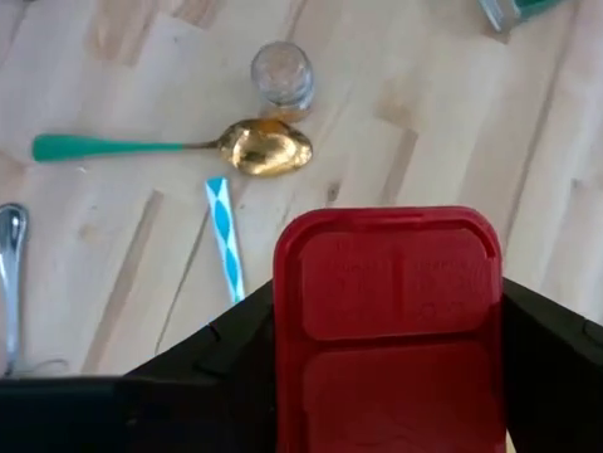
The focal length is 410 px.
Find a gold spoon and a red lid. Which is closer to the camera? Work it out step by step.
Gold spoon: pixel (261, 145), depth ~ 29.7 cm
Red lid: pixel (387, 272), depth ~ 7.9 cm
Depths: 7.9 < 29.7
Closer to the camera: red lid
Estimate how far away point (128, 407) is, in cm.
3.8
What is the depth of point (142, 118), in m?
0.30
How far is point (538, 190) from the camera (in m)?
0.33
